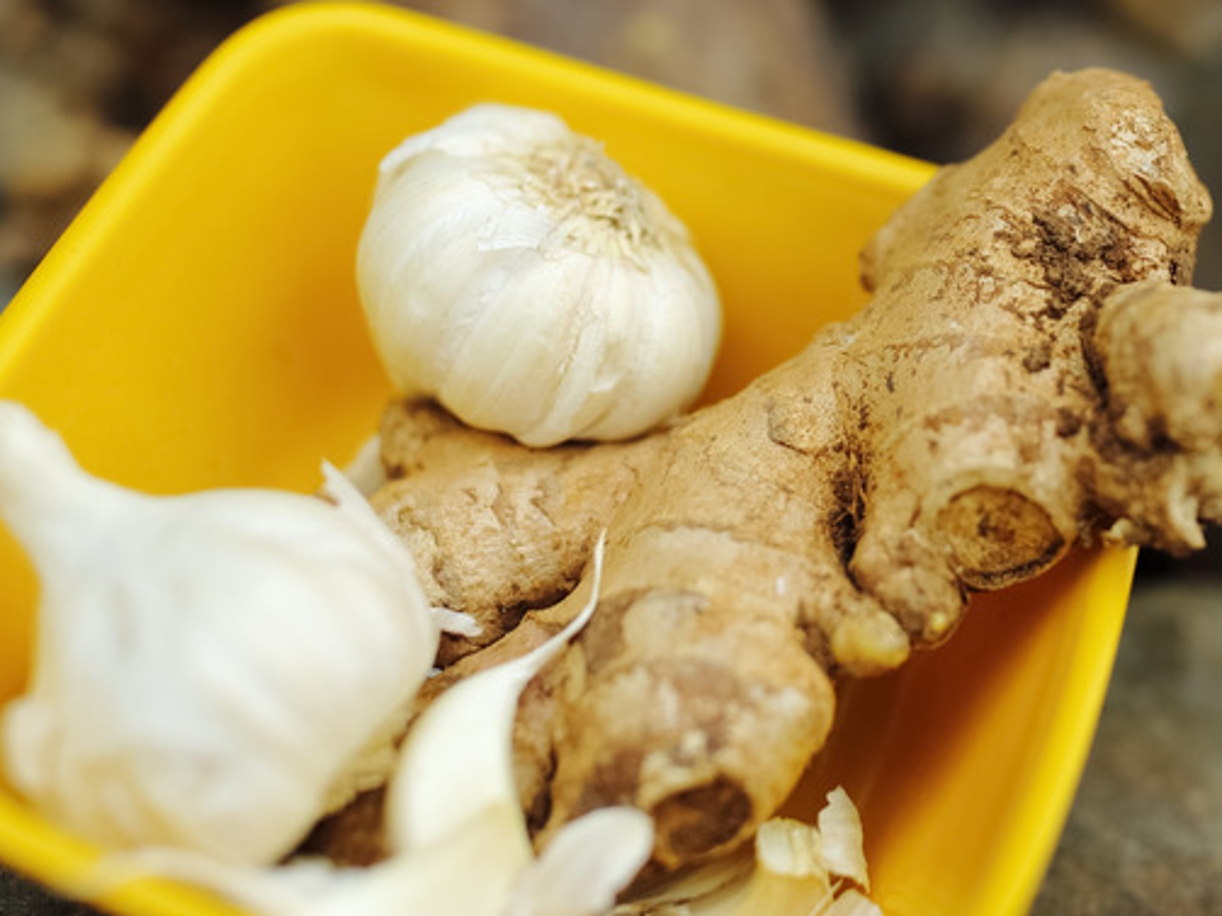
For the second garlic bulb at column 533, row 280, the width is 50 mm.
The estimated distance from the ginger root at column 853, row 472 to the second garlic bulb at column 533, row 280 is 48 mm.
